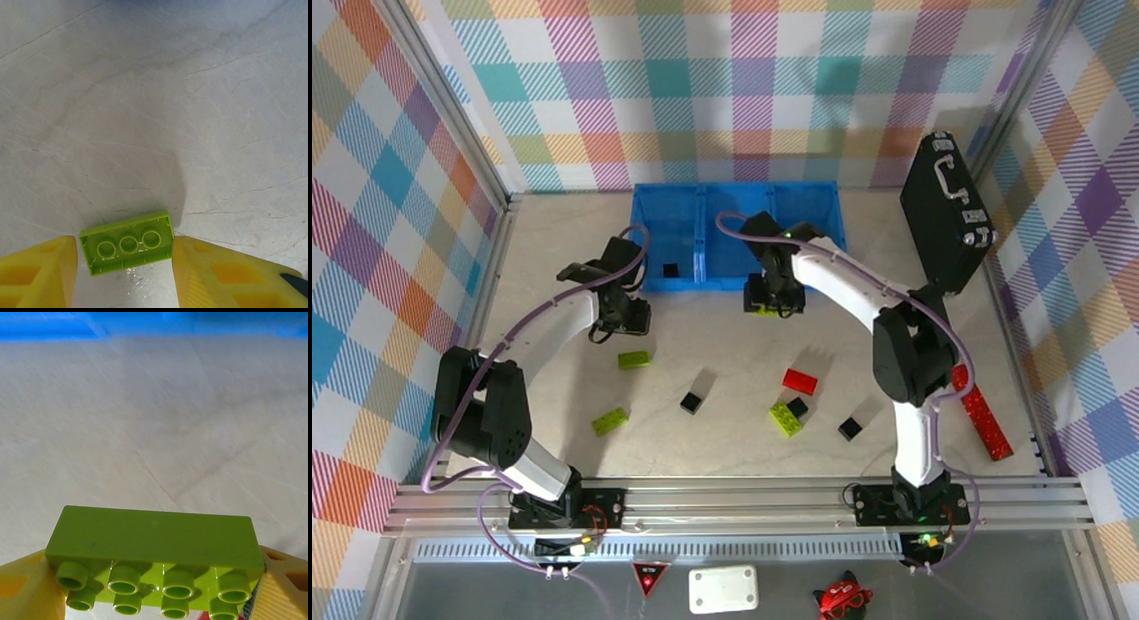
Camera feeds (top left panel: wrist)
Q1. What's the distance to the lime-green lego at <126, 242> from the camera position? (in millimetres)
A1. 175

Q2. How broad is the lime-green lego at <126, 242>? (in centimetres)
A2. 3.3

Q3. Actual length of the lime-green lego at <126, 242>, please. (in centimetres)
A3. 6.4

